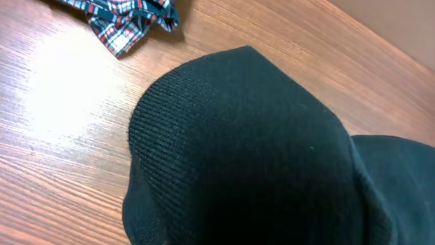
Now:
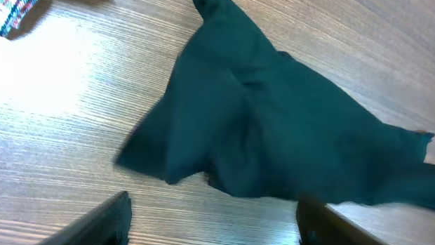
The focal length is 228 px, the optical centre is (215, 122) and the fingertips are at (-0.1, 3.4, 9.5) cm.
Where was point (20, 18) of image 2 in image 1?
[131, 46]
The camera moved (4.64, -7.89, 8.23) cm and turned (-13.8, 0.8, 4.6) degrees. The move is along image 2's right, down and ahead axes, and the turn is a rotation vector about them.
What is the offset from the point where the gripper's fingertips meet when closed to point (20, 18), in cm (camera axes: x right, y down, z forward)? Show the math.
Match in image 1: (131, 46)
Lens distortion: small
Without the rotation = (131, 46) rotated by (13.8, -0.8, -4.6) degrees = (108, -14)
Parallax in x = 108 − 20 = 88 px
Pixels from centre = 108 − 215 = -107 px
Depth = (focal length × move right − pixels from centre × move ahead) ÷ parallax = (228 × 4.64 − (-107) × 8.23) ÷ 88 = (1057.92 − (-880.61)) ÷ 88 = 1938.53 ÷ 88 = 22.0 cm
Right of the camera ≈ -19.1 cm
Down from the camera ≈ -10.1 cm
Offset = (right, down, depth) − fingertips = (-19.1, -10.1, 22.0) − (-0.1, 3.4, 9.5) = (-19.0, -13.5, 12.5) cm
Between the fingers? no
